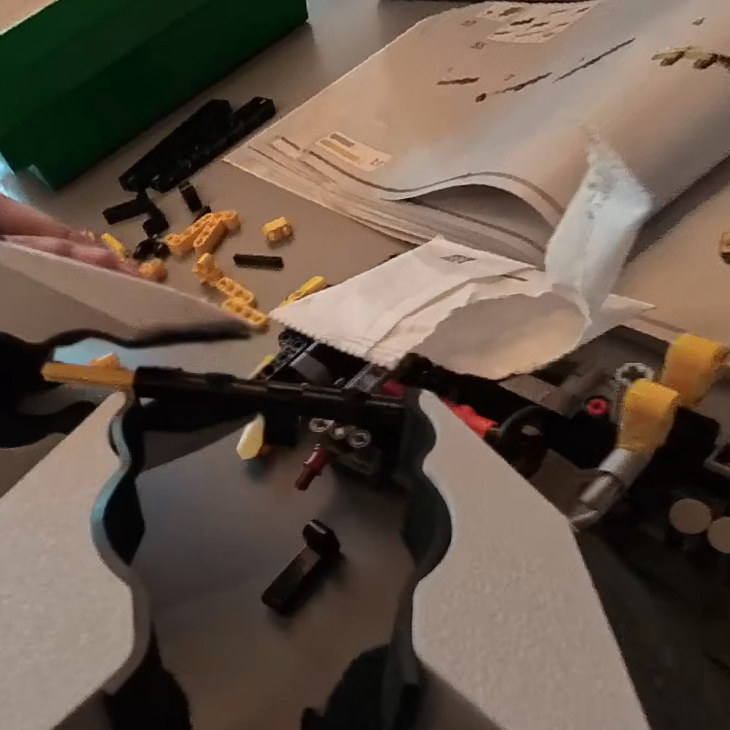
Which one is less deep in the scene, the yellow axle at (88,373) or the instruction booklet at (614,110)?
The yellow axle sits closer.

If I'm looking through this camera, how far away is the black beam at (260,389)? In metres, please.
Approximately 0.144 m.

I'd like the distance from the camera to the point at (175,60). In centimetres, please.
Estimated at 49.9 cm.

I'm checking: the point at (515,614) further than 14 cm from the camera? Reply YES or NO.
NO

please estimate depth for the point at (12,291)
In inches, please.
The depth is 5.4 in.

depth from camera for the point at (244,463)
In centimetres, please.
Maybe 23.7 cm.

